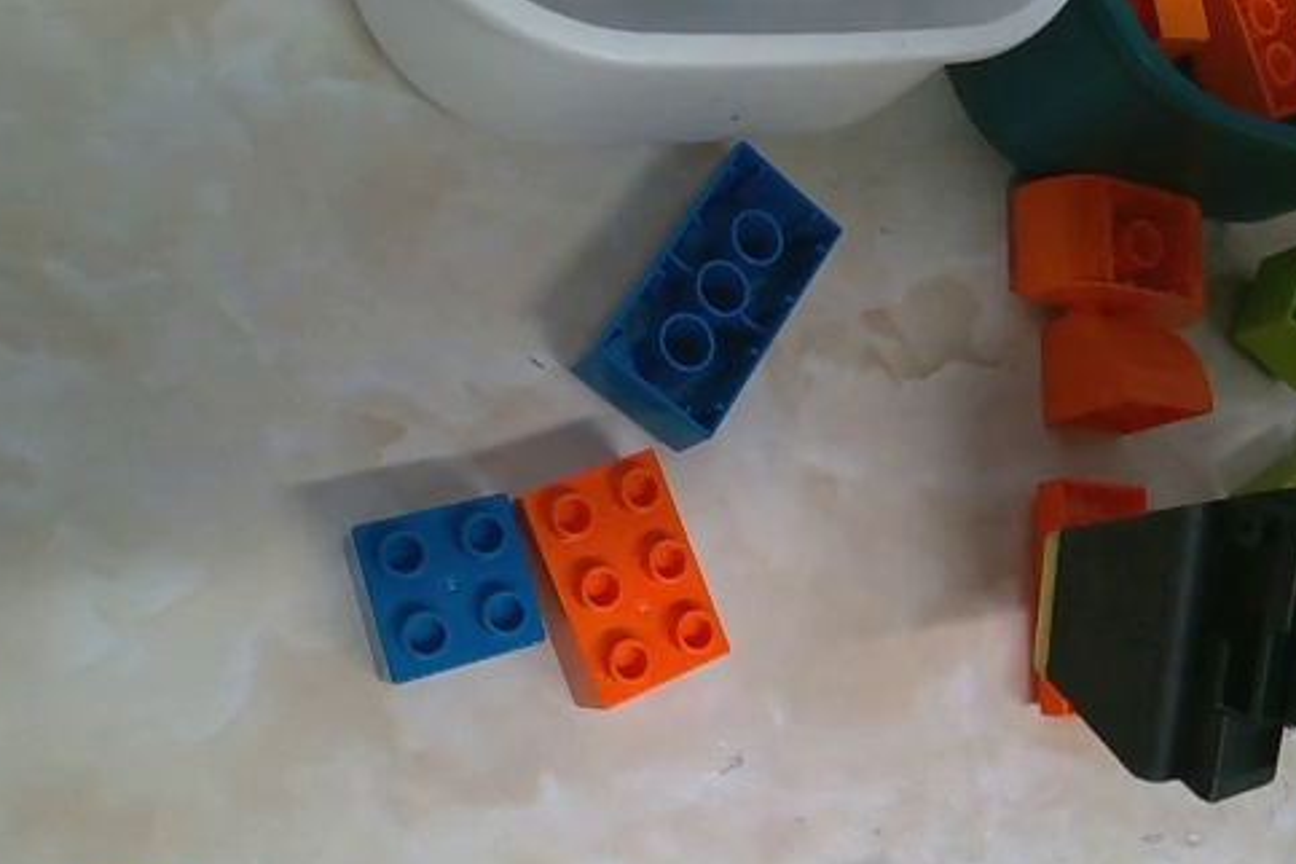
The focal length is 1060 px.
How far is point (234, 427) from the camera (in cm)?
21.1
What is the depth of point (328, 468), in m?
0.22
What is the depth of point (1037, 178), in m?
0.30
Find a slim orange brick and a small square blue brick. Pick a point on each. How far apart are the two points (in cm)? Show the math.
Slim orange brick: pixel (607, 532), depth ≈ 22.1 cm
Small square blue brick: pixel (446, 578), depth ≈ 20.6 cm
Difference in the image plane ≈ 3.1 cm
Depth difference = 22.1 - 20.6 = 1.5 cm
Distance = sqrt(difference in the image plane^2 + depth difference^2) = sqrt(3.1^2 + 1.5^2) = 3.4 cm
